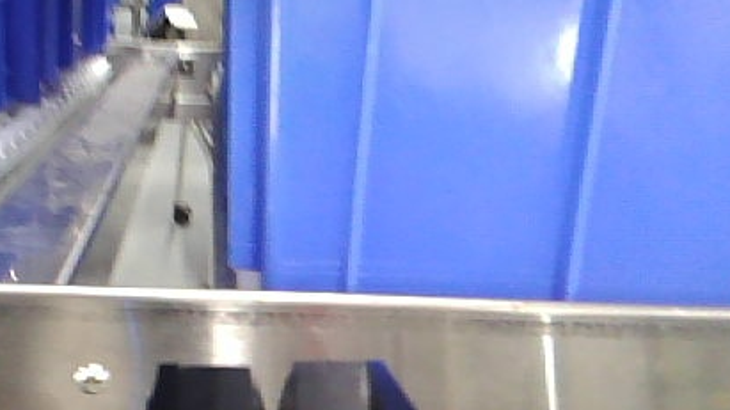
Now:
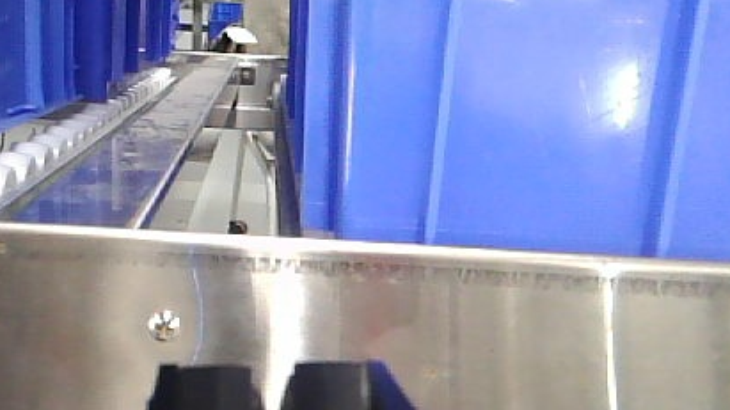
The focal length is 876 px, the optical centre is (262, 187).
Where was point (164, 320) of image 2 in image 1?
[92, 373]
